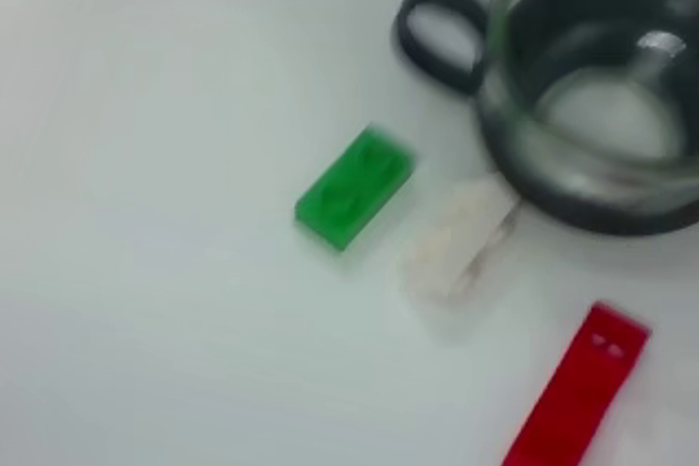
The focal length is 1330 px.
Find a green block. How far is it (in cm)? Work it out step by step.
Position in the image: (374, 165)
Edge pixels: (314, 233), (395, 143)
Span in the image = √((395 − 314)² + (233 − 143)²) = 121 px
Real span ≈ 3.4 cm
Depth = focal length × real span / span in the image = 1330 × 3.4 / 121 = 37.4 cm
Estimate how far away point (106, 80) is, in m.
0.374
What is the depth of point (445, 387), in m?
0.336
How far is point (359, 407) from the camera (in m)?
0.334
